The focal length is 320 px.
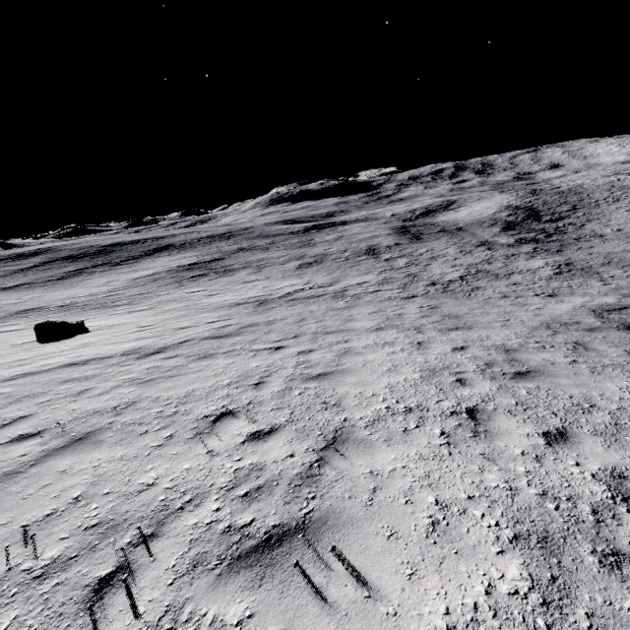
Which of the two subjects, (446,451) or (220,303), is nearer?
(446,451)

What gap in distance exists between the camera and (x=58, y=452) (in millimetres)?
4750

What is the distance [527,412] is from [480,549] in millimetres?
2992

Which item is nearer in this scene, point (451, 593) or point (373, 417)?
point (451, 593)

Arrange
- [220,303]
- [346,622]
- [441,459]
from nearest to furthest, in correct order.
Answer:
[346,622], [441,459], [220,303]

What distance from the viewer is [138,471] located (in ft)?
13.6

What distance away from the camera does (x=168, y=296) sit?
81.5 ft

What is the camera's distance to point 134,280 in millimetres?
36656

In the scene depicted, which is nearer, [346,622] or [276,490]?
[346,622]

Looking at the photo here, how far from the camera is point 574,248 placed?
2670 cm

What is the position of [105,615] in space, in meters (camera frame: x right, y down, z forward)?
(-1.60, 2.30, 2.41)

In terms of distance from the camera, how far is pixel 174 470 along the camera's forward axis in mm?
4117

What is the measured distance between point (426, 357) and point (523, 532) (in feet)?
16.5

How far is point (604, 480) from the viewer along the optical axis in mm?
3414

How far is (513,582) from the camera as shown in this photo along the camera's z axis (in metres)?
2.38

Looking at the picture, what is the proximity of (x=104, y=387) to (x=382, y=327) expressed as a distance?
8356 millimetres

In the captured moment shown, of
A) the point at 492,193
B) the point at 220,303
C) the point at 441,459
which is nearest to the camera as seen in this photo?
the point at 441,459

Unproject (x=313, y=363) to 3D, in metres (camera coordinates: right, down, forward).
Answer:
(-0.04, 1.21, 7.84)

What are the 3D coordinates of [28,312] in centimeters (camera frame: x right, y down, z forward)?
(-2260, -19, 2481)

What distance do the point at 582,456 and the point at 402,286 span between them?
16597 millimetres

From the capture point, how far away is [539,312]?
40.4ft

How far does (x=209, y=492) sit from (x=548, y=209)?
57847 millimetres

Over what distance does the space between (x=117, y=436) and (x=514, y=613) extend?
540 centimetres
